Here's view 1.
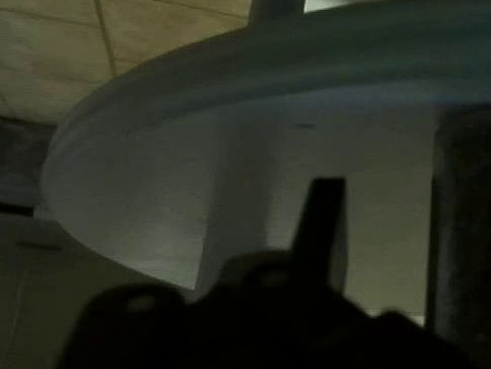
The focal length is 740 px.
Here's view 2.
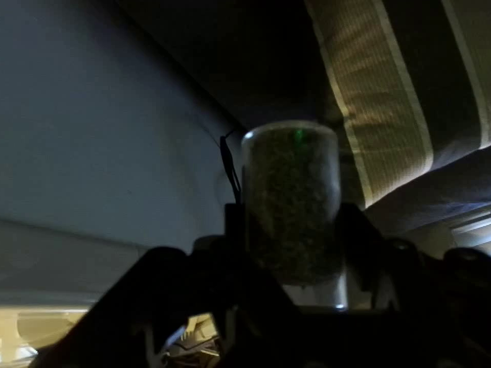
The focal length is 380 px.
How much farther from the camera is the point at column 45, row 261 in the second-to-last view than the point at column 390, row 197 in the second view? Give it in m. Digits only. 1.71
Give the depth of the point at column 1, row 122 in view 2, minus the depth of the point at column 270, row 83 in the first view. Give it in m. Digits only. 0.08
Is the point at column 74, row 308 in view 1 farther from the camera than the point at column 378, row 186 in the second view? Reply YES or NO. YES.
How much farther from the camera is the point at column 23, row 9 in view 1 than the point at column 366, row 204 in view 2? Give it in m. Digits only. 1.03
